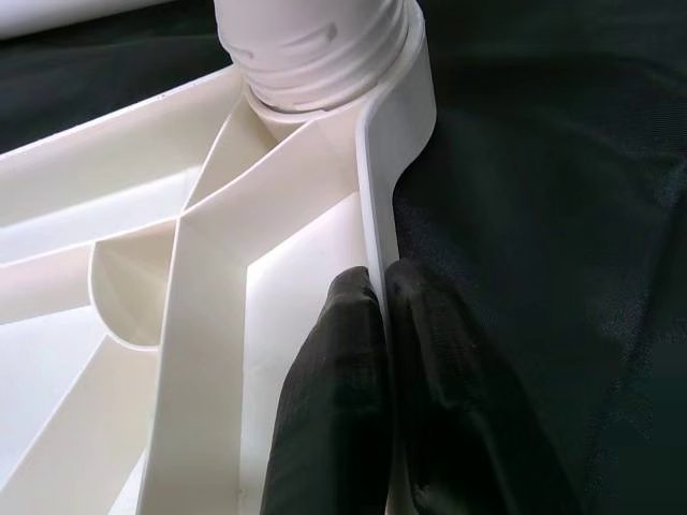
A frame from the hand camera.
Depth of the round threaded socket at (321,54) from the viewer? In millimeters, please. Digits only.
114
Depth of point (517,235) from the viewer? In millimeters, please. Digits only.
128
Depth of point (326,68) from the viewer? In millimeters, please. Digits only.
118
